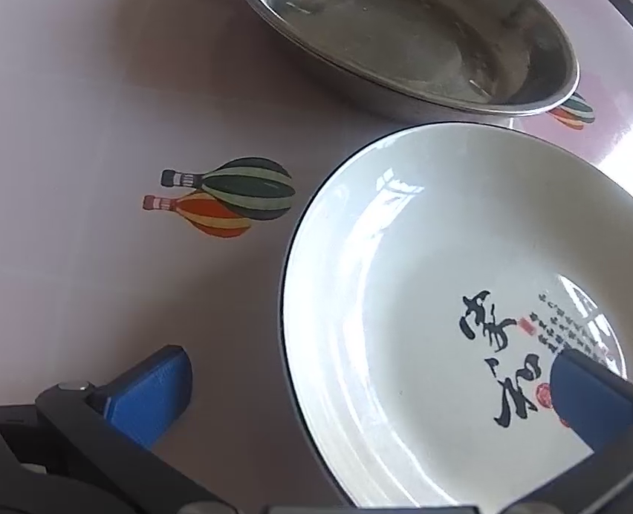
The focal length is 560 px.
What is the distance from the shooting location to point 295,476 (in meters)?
0.155

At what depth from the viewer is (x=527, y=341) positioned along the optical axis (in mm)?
197

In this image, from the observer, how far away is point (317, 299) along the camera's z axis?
0.164m

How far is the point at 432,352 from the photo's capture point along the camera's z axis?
18.6cm

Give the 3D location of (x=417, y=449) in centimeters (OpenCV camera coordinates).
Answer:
(3.0, 6.0, 16.4)

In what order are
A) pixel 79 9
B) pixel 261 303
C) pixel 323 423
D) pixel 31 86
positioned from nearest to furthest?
pixel 323 423 < pixel 261 303 < pixel 31 86 < pixel 79 9

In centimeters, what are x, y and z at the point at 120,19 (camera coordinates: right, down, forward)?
(-10.0, -11.6, 24.6)

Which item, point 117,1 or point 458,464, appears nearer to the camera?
point 458,464

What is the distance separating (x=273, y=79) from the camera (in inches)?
9.77

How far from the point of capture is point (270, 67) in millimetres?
253

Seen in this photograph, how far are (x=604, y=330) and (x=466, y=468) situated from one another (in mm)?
90

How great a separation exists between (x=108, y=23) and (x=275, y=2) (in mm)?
88

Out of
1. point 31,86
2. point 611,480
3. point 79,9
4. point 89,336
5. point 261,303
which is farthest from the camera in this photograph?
point 79,9

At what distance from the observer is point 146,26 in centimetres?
24.8

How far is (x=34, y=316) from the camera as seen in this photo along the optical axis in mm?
159

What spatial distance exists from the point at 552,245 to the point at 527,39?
150 mm

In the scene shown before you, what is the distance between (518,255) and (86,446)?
0.607ft

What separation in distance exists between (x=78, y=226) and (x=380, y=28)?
7.91 inches

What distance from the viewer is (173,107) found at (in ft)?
0.731

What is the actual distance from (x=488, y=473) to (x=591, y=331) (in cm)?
7.9

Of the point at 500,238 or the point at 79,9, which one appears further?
the point at 79,9

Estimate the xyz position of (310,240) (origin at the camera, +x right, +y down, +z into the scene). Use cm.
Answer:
(-0.2, -0.5, 16.7)

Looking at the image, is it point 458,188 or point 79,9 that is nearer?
point 458,188
